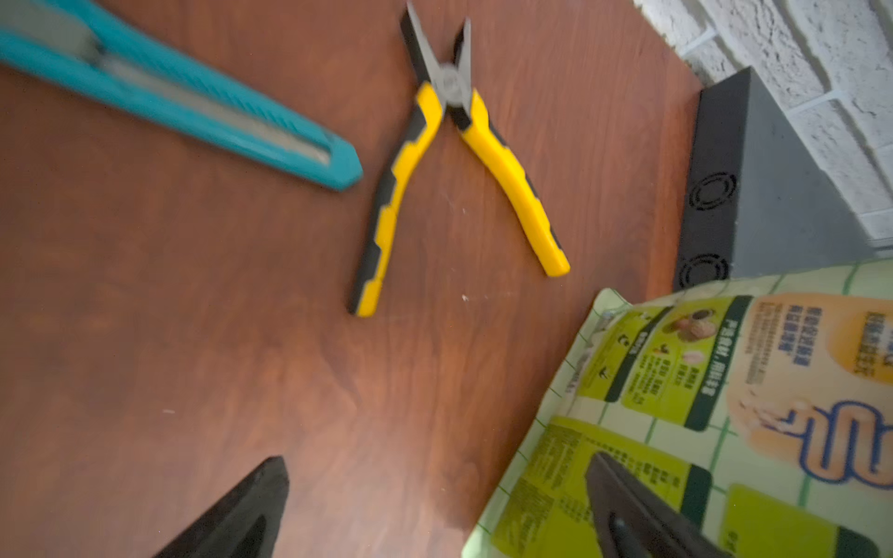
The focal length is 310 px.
[INFO] tool tip to the yellow-black cutter at pixel (x=444, y=94): 18 centimetres.
[INFO] viewer distance to the teal cutter at pixel (x=66, y=41): 11 centimetres.
[INFO] required lateral move for the teal cutter at pixel (x=66, y=41): Left.
